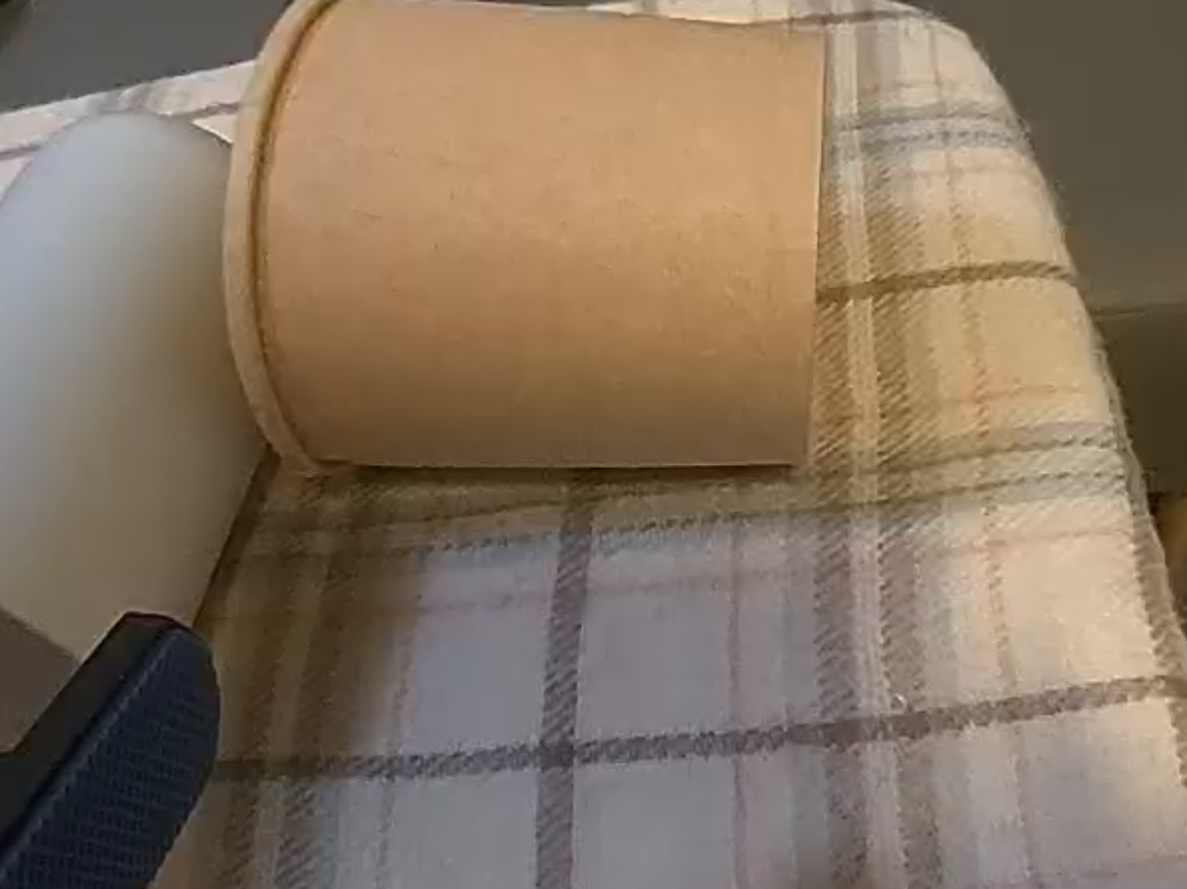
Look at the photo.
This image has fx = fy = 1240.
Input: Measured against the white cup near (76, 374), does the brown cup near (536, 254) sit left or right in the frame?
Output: Right.
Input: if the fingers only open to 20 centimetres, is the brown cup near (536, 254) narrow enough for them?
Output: Yes.
